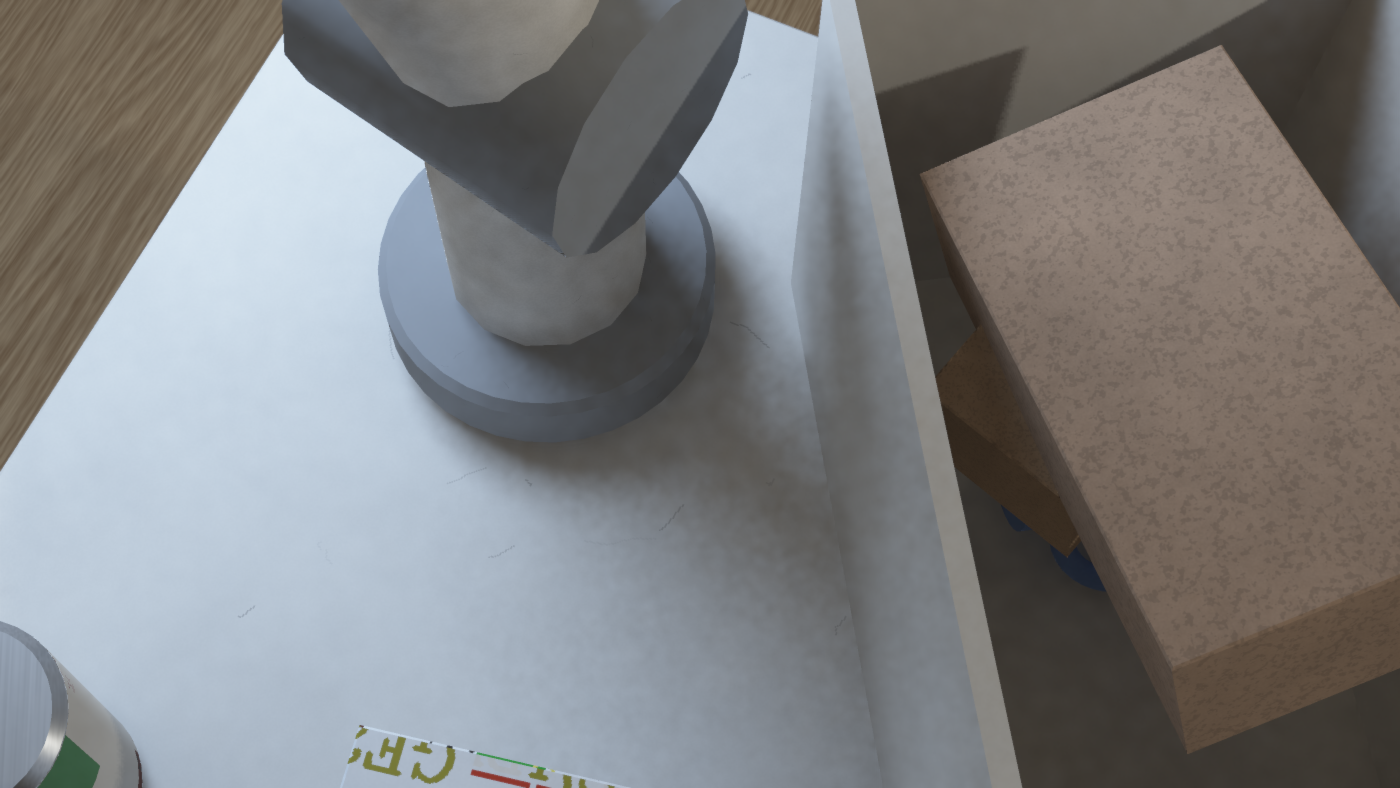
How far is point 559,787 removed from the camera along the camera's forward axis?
0.552 m

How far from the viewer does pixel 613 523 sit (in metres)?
0.806

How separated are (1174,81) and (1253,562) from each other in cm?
17.8

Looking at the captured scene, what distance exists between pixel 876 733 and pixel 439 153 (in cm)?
28.6

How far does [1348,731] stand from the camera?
30.32 inches

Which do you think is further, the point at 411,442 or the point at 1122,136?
the point at 411,442

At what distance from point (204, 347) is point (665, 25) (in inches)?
12.37

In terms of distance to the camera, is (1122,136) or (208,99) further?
(208,99)

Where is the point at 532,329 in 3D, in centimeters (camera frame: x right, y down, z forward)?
(-6.7, -2.6, 78.7)

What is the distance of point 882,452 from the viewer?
0.659m

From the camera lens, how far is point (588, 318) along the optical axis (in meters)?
0.789

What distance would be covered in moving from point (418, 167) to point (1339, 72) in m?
0.395

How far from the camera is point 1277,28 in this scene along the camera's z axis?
2.318ft

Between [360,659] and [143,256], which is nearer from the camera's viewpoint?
[360,659]

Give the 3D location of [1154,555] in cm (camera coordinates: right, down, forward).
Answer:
(12.9, 4.6, 55.4)

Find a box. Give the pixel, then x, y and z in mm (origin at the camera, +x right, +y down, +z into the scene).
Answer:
(1197,384), at (147, -3, 579)

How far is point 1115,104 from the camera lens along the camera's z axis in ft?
2.109

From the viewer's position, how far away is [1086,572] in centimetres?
78.2
